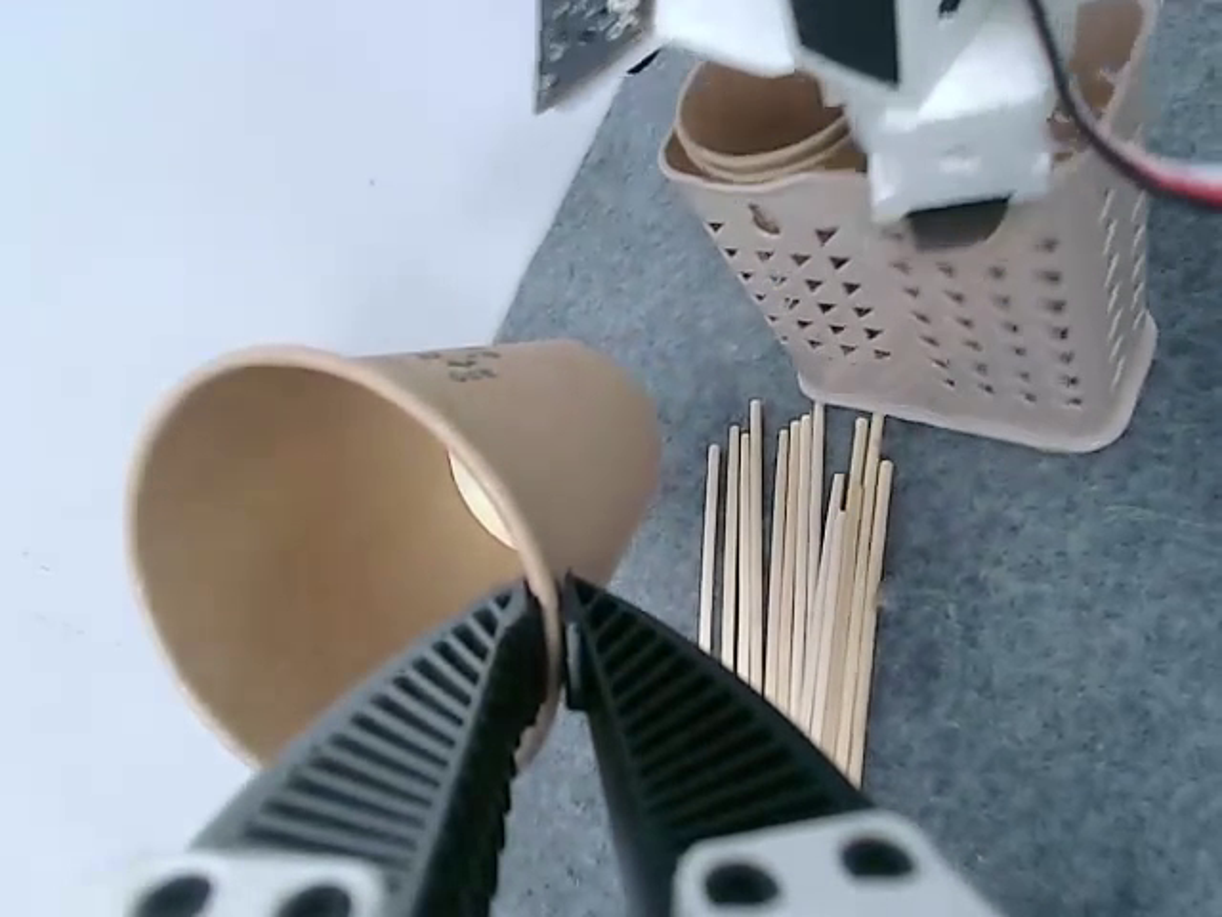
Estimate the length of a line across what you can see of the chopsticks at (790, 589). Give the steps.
Real size ≈ 7.0 cm
Endpoints: (702, 580), (877, 598)
Apparent size = √((877 − 702)² + (598 − 580)²) = 176 px
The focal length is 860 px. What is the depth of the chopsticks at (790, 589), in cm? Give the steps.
Depth = focal length × real size ÷ apparent size = 860 × 7.0 ÷ 176 = 34.2 cm
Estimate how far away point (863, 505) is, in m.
0.351
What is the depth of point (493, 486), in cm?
12.1
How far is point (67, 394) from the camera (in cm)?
44.1
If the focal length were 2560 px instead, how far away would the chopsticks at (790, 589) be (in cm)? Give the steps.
Depth = focal length × real size ÷ apparent size = 2560 × 7.0 ÷ 176 = 101.8 cm
